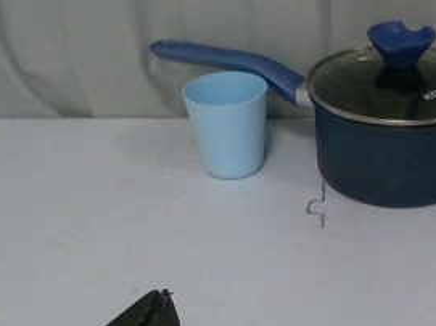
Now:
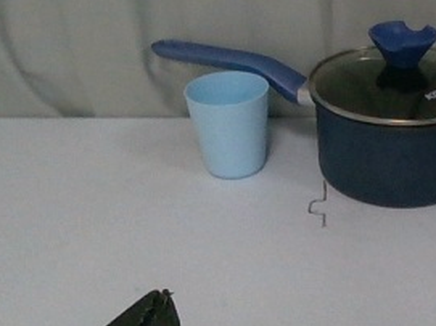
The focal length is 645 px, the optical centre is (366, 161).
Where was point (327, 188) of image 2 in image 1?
[325, 188]
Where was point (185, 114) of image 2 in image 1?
[184, 115]
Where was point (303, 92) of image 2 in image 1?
[301, 92]
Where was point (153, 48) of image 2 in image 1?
[151, 49]
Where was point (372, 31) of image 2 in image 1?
[370, 31]
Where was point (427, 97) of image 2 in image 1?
[425, 97]
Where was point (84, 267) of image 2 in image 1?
[82, 268]
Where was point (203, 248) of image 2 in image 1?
[202, 248]
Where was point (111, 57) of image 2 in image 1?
[110, 57]
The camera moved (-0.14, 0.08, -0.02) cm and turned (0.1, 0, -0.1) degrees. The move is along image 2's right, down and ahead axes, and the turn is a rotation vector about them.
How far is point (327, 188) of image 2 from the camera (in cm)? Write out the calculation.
Same point in image 1: (325, 188)
Lens distortion: small
Corrected for the turn = (325, 188) rotated by (-0.1, 0, 0.1) degrees = (325, 189)
Shift in x = 325 − 327 = -2 px, too small to triangulate
Estimated depth ≈ 59.9 cm
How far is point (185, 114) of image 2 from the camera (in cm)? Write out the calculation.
Same point in image 1: (184, 115)
Lens distortion: small
Corrected for the turn = (184, 115) rotated by (-0.1, 0, 0.1) degrees = (184, 116)
Shift in y = 116 − 114 = 2 px, too small to triangulate
Estimated depth ≈ 71.6 cm
